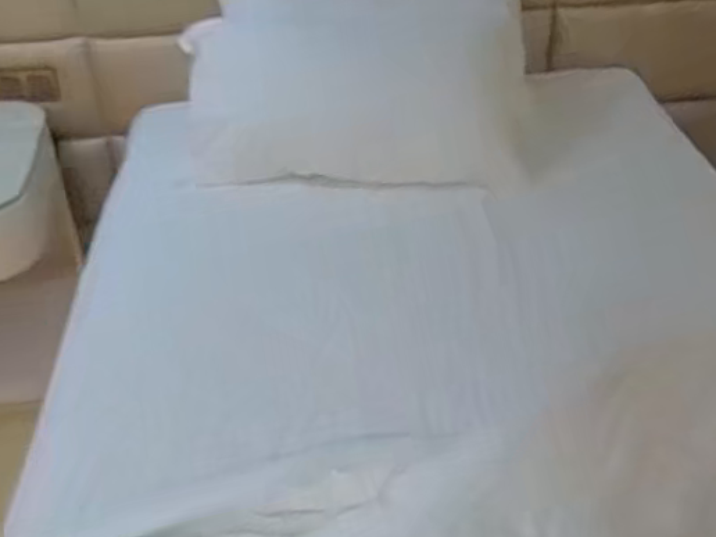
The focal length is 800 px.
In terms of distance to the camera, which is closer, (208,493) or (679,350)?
(208,493)

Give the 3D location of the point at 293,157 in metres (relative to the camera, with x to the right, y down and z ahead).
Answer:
(-0.146, -0.250, 1.766)

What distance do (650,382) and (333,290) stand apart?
579 millimetres

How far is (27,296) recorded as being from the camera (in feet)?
7.207

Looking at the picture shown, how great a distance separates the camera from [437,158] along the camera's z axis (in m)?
1.740

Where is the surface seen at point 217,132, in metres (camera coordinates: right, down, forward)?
(-0.317, -0.307, 1.760)

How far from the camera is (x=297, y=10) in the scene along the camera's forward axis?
66.69 inches

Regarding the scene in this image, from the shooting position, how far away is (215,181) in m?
1.763

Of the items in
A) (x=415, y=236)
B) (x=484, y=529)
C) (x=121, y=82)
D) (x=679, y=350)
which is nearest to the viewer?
(x=484, y=529)

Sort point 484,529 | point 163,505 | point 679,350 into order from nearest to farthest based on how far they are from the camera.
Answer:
point 484,529, point 163,505, point 679,350

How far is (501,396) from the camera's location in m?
1.316

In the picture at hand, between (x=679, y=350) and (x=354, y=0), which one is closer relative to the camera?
(x=679, y=350)

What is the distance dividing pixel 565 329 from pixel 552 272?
15.1 centimetres

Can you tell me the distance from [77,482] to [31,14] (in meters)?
1.349

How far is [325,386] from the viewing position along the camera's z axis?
1.327m

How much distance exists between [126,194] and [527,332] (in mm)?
920

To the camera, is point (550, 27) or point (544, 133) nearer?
point (544, 133)

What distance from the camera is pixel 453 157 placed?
1733 mm

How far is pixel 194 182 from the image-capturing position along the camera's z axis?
1.715 m

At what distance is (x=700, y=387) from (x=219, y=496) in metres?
0.771

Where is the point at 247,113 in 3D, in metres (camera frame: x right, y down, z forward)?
(-0.247, -0.348, 1.748)

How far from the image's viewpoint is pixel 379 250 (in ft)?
5.349

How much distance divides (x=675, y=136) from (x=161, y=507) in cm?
121.9
